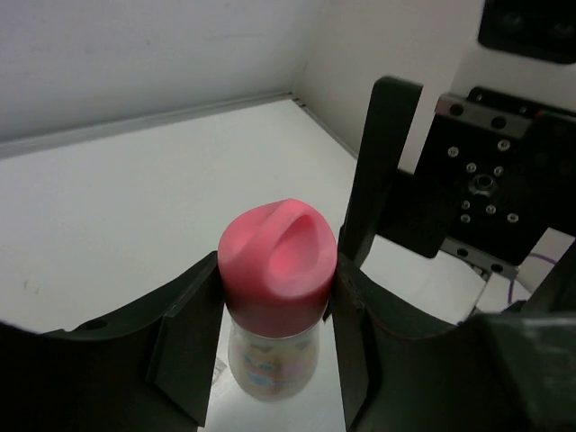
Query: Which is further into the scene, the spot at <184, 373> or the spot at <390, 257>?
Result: spot at <390, 257>
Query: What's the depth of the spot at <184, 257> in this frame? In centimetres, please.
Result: 55.6
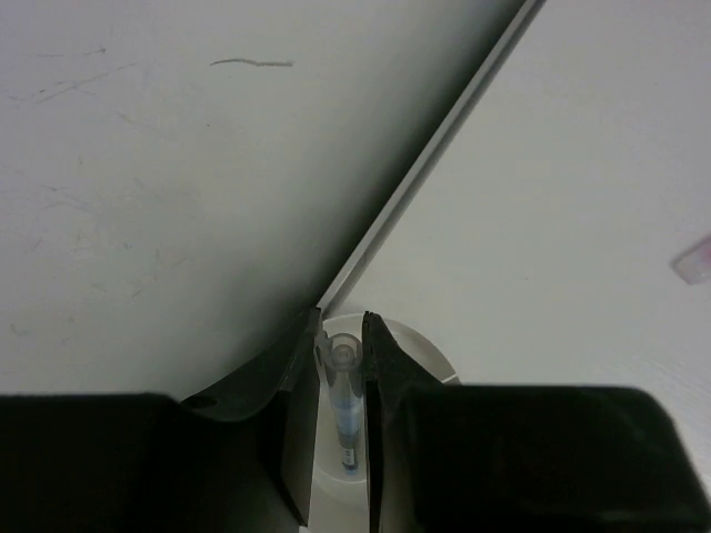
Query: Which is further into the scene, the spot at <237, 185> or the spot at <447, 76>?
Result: spot at <447, 76>
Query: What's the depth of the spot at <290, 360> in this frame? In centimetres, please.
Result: 9.8
